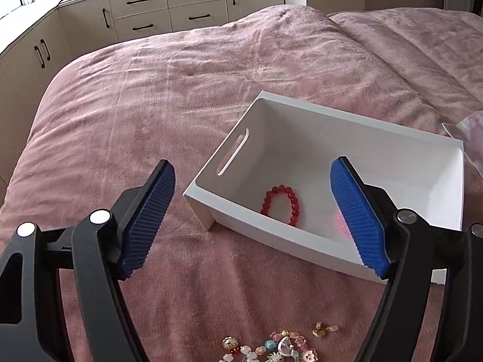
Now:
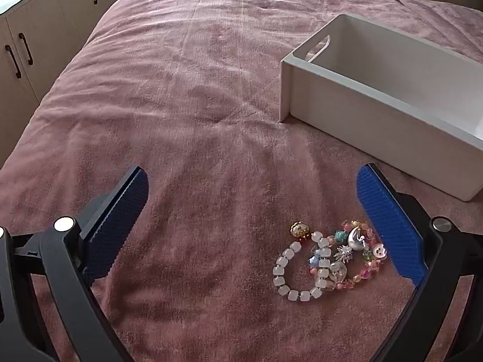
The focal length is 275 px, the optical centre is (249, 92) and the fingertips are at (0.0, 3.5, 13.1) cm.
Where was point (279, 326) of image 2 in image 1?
out of view
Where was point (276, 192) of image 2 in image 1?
[204, 312]
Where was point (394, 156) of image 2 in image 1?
[327, 259]
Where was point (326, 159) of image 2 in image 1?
[253, 271]
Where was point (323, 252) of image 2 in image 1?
out of view
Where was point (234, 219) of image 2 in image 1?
[171, 338]
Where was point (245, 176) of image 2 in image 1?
[174, 300]
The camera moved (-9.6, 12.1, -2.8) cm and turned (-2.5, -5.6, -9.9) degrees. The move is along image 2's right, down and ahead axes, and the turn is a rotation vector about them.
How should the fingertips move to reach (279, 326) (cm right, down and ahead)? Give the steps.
In image 1: out of view, so can't triangulate
Depth by eye ≈ 16.9 cm
Right of the camera ≈ 2.5 cm
Down from the camera ≈ 19.8 cm
Offset = (right, down, depth) - fingertips = (2.5, 19.8, 16.9) - (0.0, 3.5, 13.1) = (2.5, 16.3, 3.8) cm
If I closed now, would that point be between the fingertips? no
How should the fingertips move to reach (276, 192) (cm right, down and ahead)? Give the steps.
In image 1: (204, 312)
Lens distortion: too large to triangulate
Depth by eye ≈ 27.7 cm
Right of the camera ≈ 2.8 cm
Down from the camera ≈ 10.6 cm
Offset = (right, down, depth) - fingertips = (2.8, 10.6, 27.7) - (0.0, 3.5, 13.1) = (2.8, 7.1, 14.6) cm
If I closed now, would that point be between the fingertips? no
